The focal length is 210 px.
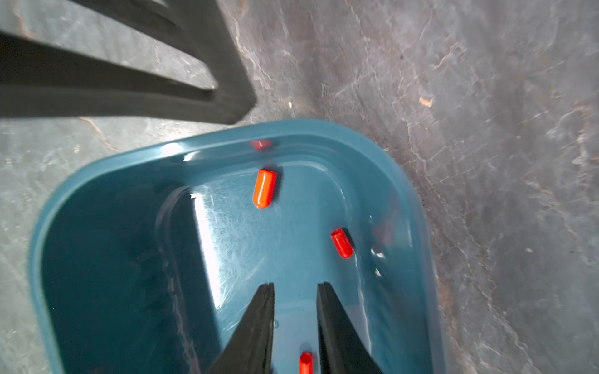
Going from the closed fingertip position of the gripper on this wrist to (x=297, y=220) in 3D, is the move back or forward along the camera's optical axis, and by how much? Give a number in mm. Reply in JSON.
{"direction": "forward", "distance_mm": 50}

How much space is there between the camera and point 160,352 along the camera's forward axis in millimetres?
138

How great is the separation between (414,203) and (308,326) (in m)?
0.12

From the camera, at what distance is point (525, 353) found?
0.15m

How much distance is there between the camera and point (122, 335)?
11.6 cm

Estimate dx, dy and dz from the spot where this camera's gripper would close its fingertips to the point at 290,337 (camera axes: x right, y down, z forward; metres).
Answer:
(-0.004, 0.056, 0.058)

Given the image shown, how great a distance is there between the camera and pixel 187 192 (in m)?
0.14

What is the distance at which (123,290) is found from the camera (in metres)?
0.12

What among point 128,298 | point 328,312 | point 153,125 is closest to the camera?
point 328,312

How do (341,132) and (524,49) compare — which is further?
(524,49)

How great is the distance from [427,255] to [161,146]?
11.0 centimetres

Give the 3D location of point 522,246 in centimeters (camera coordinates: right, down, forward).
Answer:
(15.7, 4.2, 14.5)

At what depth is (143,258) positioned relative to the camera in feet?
0.44

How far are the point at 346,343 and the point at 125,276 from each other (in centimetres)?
12.8

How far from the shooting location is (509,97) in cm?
13.6

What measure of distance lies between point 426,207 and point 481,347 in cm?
10.6

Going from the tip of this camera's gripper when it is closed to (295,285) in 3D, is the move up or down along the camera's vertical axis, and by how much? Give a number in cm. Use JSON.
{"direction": "down", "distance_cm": 1.9}

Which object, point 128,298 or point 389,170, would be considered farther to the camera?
point 128,298

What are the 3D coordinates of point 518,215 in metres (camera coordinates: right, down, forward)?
(0.153, 0.022, 0.143)

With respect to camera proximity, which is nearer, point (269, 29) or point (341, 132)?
point (341, 132)

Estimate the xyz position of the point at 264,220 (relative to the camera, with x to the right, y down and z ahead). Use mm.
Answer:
(-21, 26, 146)

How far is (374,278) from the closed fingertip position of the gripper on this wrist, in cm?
6.9

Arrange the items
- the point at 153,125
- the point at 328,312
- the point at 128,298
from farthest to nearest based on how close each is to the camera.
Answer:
the point at 153,125 → the point at 128,298 → the point at 328,312

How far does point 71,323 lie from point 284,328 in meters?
0.12

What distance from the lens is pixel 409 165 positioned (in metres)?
0.14

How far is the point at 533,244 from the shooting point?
145 millimetres

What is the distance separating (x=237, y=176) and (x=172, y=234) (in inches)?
2.39
